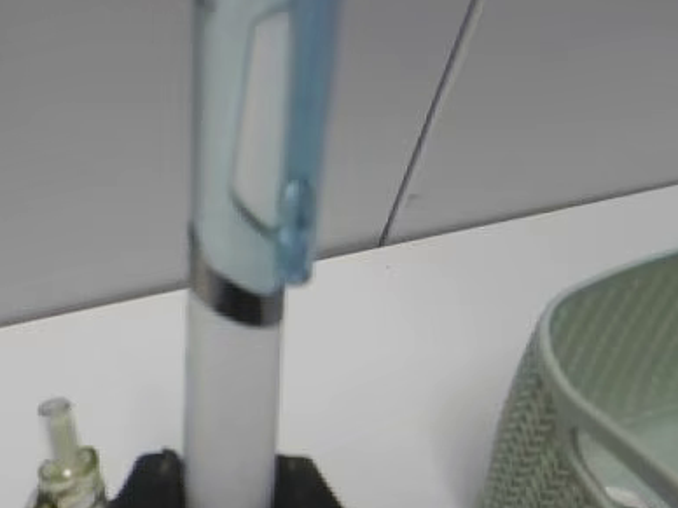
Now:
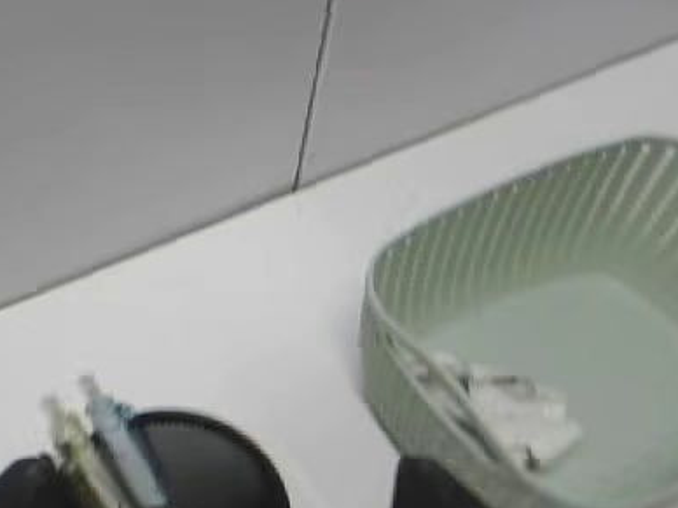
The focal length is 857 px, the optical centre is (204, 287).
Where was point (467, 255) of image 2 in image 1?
[647, 348]
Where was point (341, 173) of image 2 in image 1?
[441, 238]
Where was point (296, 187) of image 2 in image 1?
[383, 241]
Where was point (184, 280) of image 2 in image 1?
hidden
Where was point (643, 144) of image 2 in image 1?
out of view
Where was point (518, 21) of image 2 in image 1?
out of view
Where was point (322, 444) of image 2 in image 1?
out of view
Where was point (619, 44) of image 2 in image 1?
out of view
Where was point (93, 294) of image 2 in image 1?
[99, 336]
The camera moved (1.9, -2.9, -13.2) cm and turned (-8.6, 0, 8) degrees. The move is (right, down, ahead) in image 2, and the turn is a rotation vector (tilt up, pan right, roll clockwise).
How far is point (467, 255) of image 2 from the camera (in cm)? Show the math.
Match in image 1: (647, 348)
Lens distortion: small
With the camera's turn undone = (647, 348) rotated by (8.6, 0, -8) degrees = (645, 157)
Disparity in x = 645 − 467 = 178 px
Pixels from centre = 645 − 204 = 441 px
Depth = (focal length × move right − pixels from centre × move ahead) / disparity = (857 × 1.9 − 441 × (-13.2)) / 178 = (1628.3 − (-5821.2)) / 178 = 7449.5 / 178 = 41.9 cm
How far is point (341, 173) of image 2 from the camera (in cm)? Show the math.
Match in image 1: (441, 238)
Lens distortion: small
With the camera's turn undone = (441, 238) rotated by (8.6, 0, -8) degrees = (428, 74)
Disparity in y = 74 − 173 = -99 px
Pixels from centre = 74 − 287 = -213 px
Depth = (focal length × move down − pixels from centre × move ahead) / disparity = (857 × (-2.9) − (-213) × (-13.2)) / (-99) = (-2485.3 − 2811.6) / (-99) = -5296.9 / (-99) = 53.5 cm
